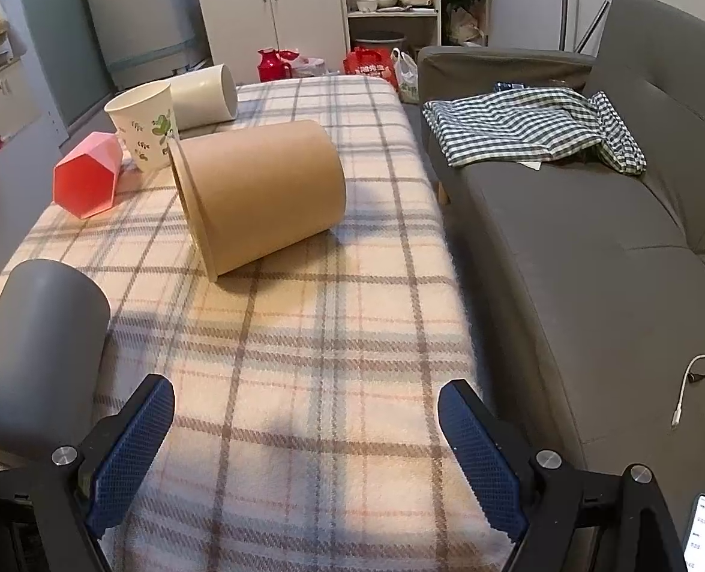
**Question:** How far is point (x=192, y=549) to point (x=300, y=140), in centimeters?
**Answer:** 21.1

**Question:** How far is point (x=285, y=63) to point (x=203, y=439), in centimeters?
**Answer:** 157.1

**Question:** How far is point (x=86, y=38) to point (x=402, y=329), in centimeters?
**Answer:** 209.0

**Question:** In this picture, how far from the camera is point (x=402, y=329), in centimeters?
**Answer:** 19.1

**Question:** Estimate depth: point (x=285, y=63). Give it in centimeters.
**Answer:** 134.1

